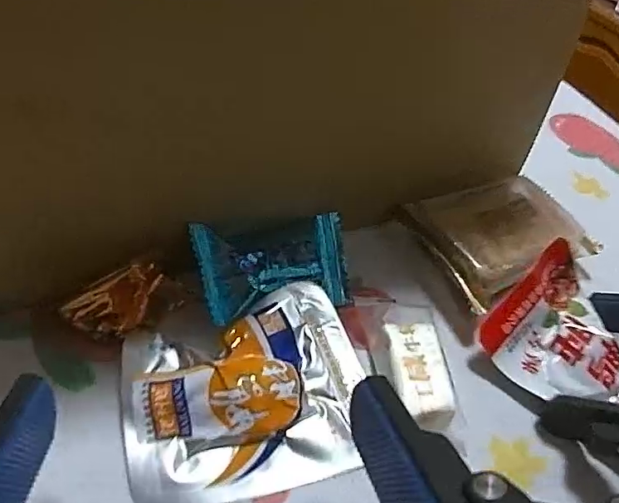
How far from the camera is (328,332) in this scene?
17.8cm

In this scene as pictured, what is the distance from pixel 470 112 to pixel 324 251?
0.089 metres

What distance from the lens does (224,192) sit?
0.176 m

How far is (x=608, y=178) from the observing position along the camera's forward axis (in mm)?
326

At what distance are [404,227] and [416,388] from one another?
0.098 metres

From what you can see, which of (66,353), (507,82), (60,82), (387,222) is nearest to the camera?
(60,82)

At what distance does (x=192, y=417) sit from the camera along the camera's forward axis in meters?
0.149

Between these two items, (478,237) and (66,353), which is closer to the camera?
(66,353)

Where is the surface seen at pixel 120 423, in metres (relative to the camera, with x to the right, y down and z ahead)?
(-0.060, 0.057, 0.152)

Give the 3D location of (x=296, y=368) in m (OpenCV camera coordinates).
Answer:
(-0.004, 0.039, 0.169)

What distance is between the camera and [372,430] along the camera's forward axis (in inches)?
4.25

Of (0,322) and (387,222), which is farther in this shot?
(387,222)

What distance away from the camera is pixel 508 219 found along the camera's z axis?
23.1 centimetres

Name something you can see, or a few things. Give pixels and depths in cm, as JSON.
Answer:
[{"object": "teal wrapper", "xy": [269, 260], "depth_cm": 18.6}, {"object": "small white bar", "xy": [418, 372], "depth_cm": 16.9}, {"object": "orange-brown wrapper", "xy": [115, 301], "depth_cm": 16.2}, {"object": "large open cardboard box", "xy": [177, 98], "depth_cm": 13.9}, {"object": "silver-and-orange pouch", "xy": [236, 413], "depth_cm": 15.0}, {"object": "red-and-white pouch", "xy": [551, 339], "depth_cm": 19.8}]

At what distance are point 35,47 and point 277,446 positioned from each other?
136 millimetres

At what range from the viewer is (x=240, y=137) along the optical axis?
161mm

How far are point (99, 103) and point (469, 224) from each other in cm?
16.2

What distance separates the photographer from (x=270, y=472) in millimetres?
149
